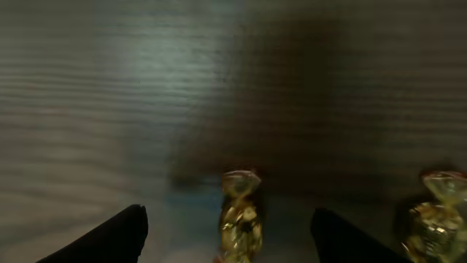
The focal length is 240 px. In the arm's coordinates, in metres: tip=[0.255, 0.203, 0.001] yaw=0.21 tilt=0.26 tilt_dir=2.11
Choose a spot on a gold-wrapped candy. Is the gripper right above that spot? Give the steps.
Gold-wrapped candy: at (241, 218)
Going straight down, the gripper lands at: (235, 191)
Error right in the picture ≈ 0.003 m
Error up in the picture ≈ -0.011 m
Picture right, in the arm's axes = (cos(yaw), sin(yaw)) = (cos(0.21), sin(0.21)) = (0.978, 0.208)
Picture up, in the arm's axes = (-sin(yaw), cos(yaw)) = (-0.208, 0.978)
Move = error right × picture right + error up × picture up = 0.003 × (0.978, 0.208) + (-0.011) × (-0.208, 0.978) = (0.005, -0.010) m
New position = tip + move = (0.255, 0.203) + (0.005, -0.010) = (0.260, 0.193) m
Distance to move = √(0.005² + (-0.010)²) = 0.011 m
Lined up (within 0.02 m)? 0.011 < 0.02, so yes
